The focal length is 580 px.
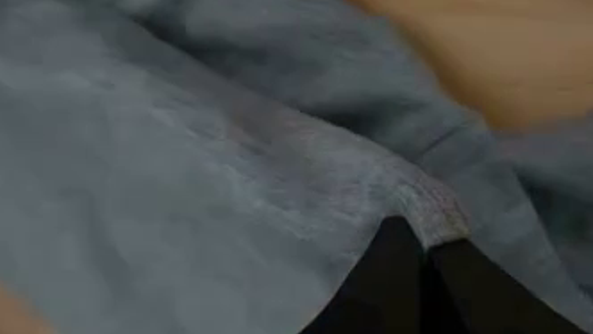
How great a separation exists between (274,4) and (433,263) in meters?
0.139

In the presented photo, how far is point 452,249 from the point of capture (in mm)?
88

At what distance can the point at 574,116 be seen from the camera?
167 millimetres

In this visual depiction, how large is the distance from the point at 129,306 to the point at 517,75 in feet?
0.570

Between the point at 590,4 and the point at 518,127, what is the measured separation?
42 mm

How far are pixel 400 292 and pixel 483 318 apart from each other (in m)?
0.011

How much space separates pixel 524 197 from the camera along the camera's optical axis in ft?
0.505

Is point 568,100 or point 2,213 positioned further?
point 2,213

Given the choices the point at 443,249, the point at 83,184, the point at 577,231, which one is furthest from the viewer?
the point at 83,184

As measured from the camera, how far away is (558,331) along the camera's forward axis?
63mm

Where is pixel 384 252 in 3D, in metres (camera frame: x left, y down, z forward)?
(-0.013, 0.013, 0.087)

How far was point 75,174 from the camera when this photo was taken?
0.248 meters

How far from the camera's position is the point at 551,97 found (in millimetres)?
170

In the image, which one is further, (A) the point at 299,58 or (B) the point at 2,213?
(B) the point at 2,213

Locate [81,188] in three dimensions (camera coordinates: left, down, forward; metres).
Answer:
(0.087, 0.008, 0.248)

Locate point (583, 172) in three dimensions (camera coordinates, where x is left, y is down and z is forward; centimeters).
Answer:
(-8.0, 0.2, 15.5)

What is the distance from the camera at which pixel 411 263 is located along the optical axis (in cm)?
8.3

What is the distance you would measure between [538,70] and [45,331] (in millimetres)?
274

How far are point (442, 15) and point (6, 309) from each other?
28.1 cm

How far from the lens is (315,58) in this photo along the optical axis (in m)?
0.195

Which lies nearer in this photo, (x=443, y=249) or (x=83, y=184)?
(x=443, y=249)

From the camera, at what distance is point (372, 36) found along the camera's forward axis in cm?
18.8

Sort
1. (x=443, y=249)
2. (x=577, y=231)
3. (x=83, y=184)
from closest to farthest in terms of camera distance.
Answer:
(x=443, y=249) → (x=577, y=231) → (x=83, y=184)
